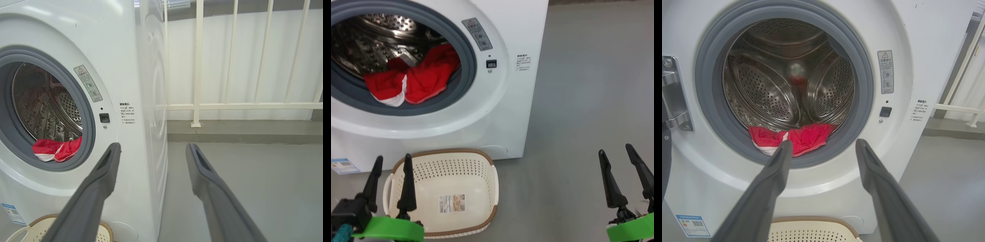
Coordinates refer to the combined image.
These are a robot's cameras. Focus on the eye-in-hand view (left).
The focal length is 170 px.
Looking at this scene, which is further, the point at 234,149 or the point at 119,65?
the point at 234,149

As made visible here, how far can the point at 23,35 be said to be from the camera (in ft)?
1.004

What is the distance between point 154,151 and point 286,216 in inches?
22.28

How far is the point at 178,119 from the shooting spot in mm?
1276

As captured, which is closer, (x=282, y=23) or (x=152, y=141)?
(x=152, y=141)

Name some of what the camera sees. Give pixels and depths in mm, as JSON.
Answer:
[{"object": "white metal railing", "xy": [235, 106], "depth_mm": 1118}]

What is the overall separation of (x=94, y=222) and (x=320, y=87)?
4.647 feet

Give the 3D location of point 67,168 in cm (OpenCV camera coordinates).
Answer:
(-26.5, 13.5, 43.9)

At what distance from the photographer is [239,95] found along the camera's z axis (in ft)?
3.745

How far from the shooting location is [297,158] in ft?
3.020

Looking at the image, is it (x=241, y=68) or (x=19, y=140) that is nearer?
(x=19, y=140)

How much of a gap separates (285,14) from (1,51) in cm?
131.2

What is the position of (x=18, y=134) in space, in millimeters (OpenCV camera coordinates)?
(-441, 41, 460)

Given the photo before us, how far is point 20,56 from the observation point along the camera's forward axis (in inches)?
12.66

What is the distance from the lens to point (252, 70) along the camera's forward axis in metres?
1.075

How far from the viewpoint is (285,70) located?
1060 mm

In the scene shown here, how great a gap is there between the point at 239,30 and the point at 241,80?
0.974 ft

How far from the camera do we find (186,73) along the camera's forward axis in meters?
1.090
